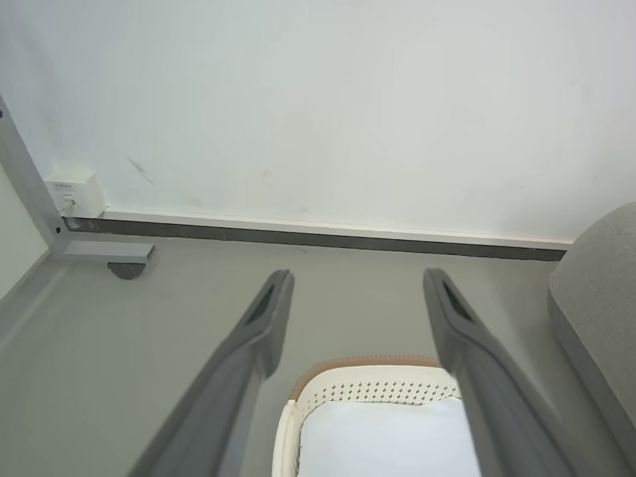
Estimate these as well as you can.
camera depth of point column 148, row 42 (cm):
59.0
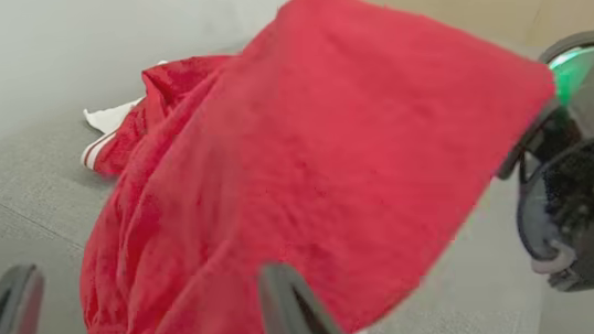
camera depth of point column 91, row 60 (cm):
94.6
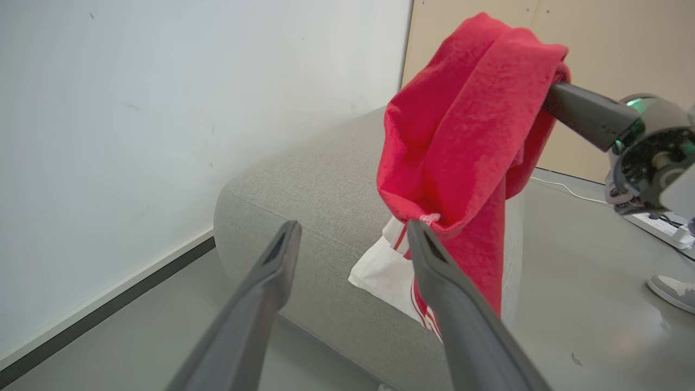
camera depth of point column 212, row 93 (cm):
65.5
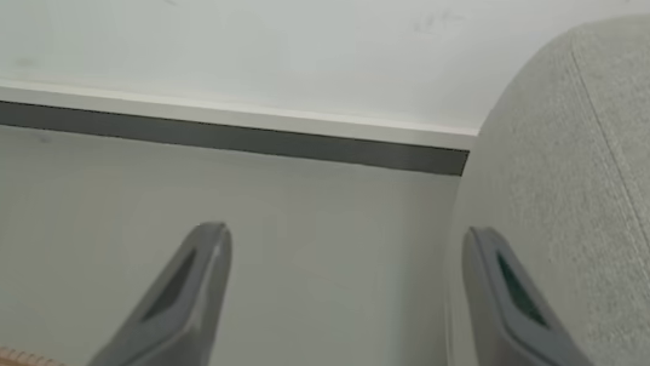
camera depth of point column 223, row 96 (cm):
73.7
